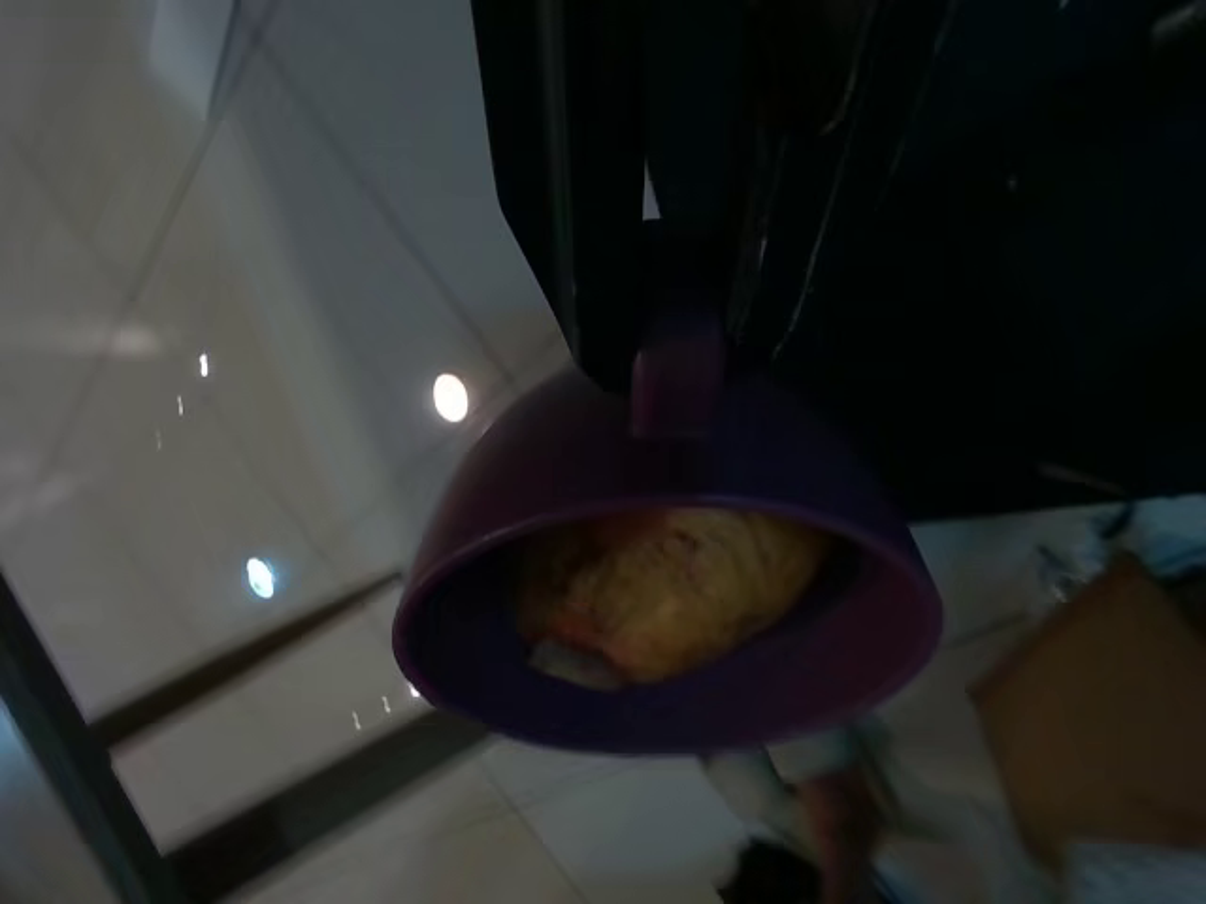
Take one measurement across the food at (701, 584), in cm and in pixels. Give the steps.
Physical span ≈ 6.8 cm
Edge pixels: (518, 618), (824, 563)
Apparent span = sqrt((824 - 518)^2 + (618 - 563)^2) = 311 px
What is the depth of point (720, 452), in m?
0.107
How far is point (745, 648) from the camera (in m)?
0.195
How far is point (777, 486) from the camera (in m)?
0.107
